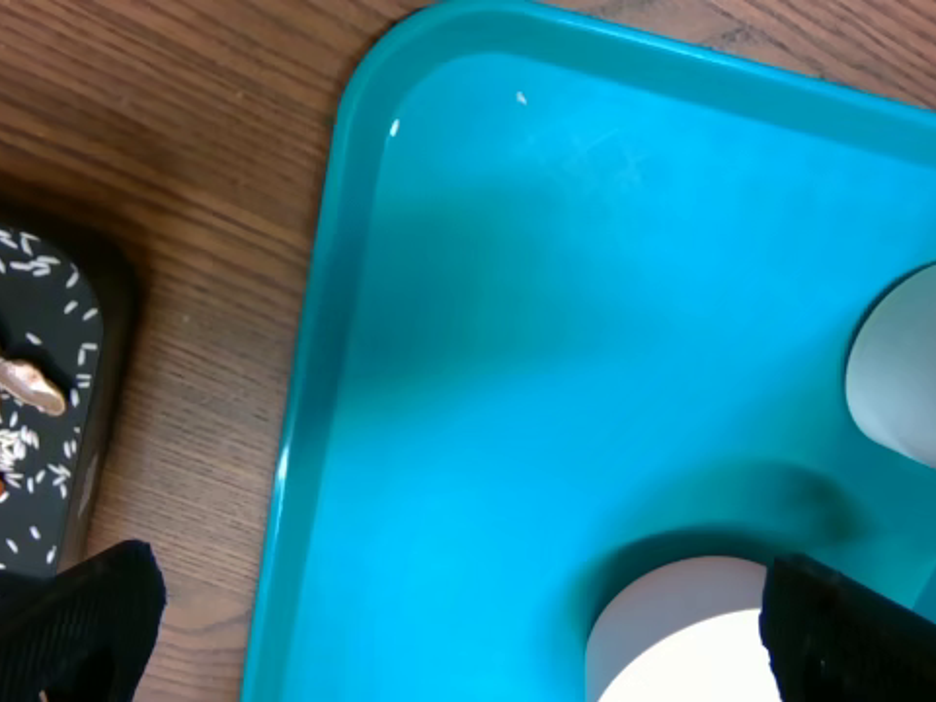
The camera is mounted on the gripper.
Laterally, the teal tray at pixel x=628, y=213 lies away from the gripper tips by 5.8 cm right.
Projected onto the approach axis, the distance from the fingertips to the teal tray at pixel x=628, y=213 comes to 15.0 cm.
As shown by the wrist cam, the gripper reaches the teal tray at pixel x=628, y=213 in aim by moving up.
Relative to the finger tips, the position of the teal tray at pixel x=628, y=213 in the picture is higher.
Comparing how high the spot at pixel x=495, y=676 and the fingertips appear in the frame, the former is lower.
